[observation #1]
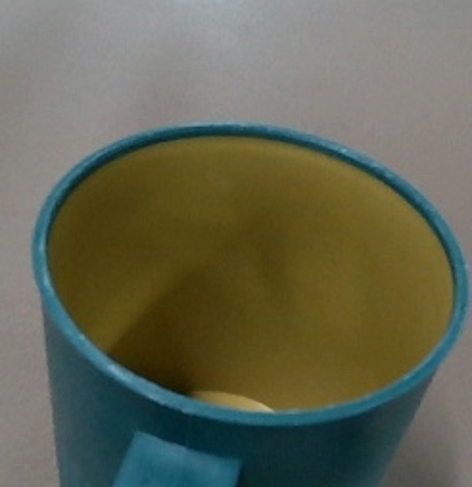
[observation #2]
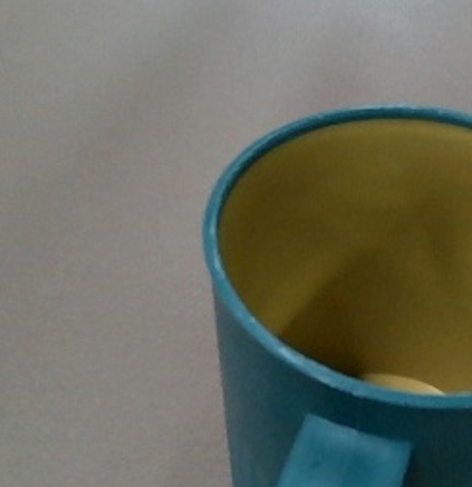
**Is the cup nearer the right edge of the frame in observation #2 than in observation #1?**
yes

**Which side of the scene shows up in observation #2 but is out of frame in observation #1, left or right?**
left

